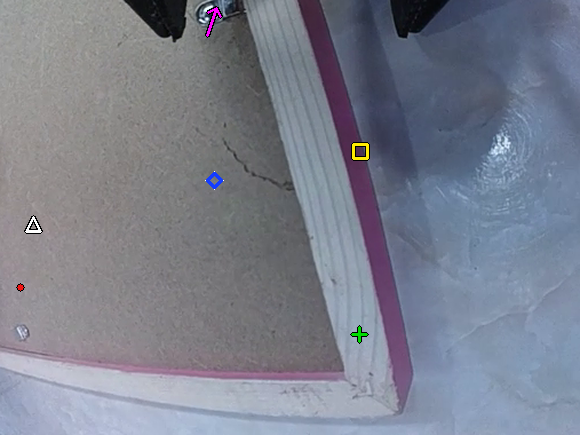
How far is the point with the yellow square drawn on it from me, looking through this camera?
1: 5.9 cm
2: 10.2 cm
2
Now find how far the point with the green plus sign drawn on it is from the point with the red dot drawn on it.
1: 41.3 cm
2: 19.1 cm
2
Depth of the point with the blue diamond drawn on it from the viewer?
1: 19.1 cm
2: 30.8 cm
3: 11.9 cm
3
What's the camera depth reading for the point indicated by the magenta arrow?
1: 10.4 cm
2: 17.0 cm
1
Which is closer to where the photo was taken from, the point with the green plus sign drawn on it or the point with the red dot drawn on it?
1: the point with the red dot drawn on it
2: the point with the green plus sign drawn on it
2
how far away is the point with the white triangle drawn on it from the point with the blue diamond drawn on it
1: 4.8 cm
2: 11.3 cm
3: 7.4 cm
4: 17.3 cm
2
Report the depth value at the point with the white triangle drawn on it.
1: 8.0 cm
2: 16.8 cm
2
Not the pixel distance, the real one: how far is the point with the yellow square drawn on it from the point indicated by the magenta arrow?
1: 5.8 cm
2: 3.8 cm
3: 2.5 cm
1
